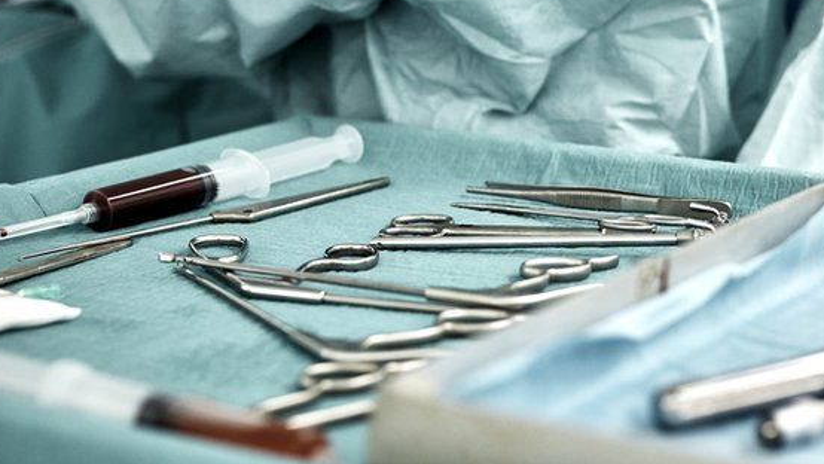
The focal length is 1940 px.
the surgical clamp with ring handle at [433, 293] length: 165 millimeters.
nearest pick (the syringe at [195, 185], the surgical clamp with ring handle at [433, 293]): The surgical clamp with ring handle.
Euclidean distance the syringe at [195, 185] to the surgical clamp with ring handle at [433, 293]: 183 millimeters.
